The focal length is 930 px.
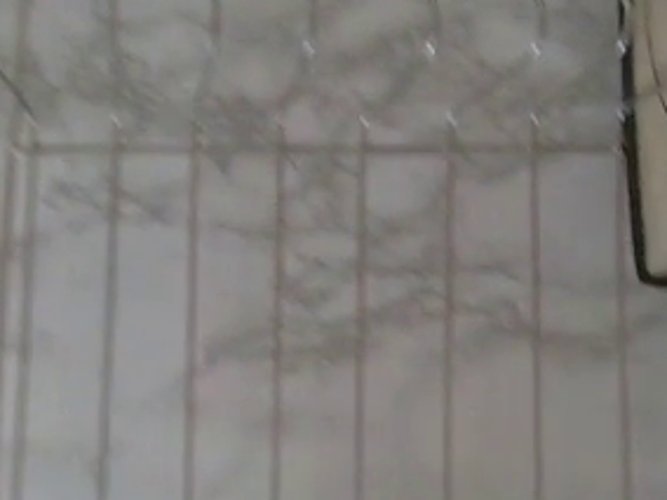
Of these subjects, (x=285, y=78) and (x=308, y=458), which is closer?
(x=308, y=458)

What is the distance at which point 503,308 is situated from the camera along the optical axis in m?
0.347

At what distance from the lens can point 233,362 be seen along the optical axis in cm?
34.9

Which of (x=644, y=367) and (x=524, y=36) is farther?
(x=524, y=36)

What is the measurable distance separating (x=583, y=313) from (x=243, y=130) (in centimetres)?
14.8

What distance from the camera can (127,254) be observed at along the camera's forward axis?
1.175ft

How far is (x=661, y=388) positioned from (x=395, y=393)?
9.7 centimetres

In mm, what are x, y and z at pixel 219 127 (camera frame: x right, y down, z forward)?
(-45, -48, 365)

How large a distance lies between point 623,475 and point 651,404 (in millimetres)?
28

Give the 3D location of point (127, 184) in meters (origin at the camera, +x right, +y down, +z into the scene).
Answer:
(-0.081, -0.026, 0.363)

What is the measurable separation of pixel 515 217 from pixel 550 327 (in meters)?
0.044

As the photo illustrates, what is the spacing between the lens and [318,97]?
1.196 feet

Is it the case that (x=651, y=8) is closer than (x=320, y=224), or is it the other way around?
(x=651, y=8)

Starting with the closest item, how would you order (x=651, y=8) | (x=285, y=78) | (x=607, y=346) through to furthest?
1. (x=651, y=8)
2. (x=607, y=346)
3. (x=285, y=78)

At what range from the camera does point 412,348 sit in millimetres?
347

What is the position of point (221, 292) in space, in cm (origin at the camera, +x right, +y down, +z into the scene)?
(-4.3, 1.6, 35.4)

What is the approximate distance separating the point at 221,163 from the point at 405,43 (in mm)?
86

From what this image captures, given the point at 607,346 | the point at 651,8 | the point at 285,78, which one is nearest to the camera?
the point at 651,8

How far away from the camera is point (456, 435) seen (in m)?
0.341

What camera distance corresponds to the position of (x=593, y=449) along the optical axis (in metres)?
0.337

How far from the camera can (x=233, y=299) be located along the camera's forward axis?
0.353m

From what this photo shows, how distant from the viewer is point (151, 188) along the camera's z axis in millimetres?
362

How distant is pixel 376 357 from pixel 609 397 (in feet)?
0.284
